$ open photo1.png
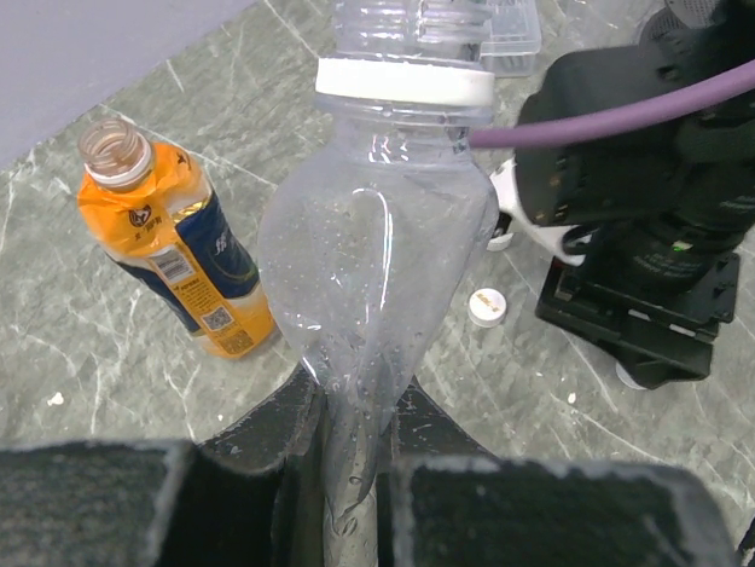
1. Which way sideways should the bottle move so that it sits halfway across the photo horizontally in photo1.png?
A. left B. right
B
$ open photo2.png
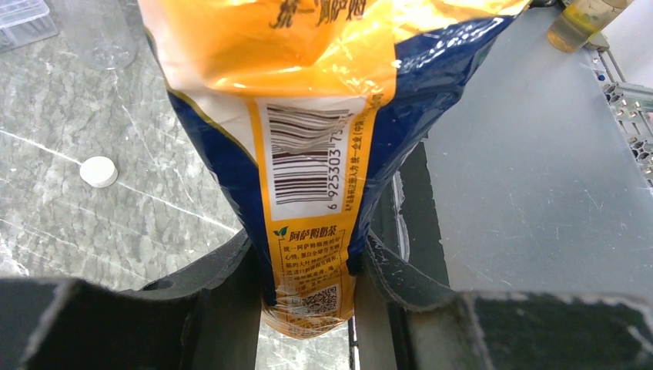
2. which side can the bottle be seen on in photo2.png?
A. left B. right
B
